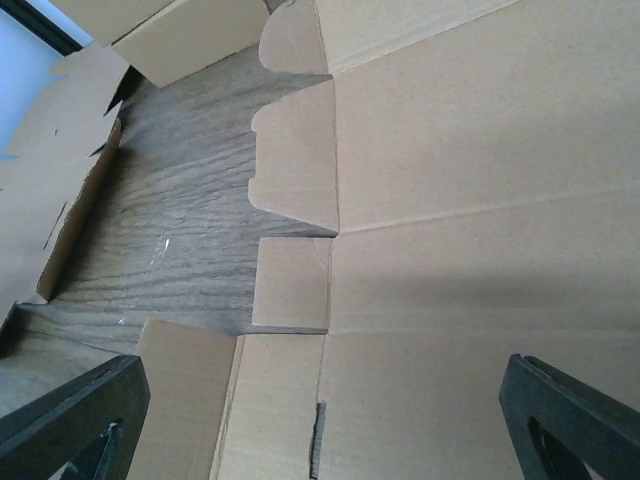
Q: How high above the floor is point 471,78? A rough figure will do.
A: 0 cm.
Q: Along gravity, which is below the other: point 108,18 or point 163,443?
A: Point 163,443.
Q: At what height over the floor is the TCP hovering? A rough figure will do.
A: 8 cm.
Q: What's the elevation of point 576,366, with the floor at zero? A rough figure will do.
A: 0 cm.
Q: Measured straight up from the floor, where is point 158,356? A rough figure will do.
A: 4 cm.
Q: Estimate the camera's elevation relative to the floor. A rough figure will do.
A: 16 cm.
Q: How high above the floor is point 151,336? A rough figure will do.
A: 4 cm.
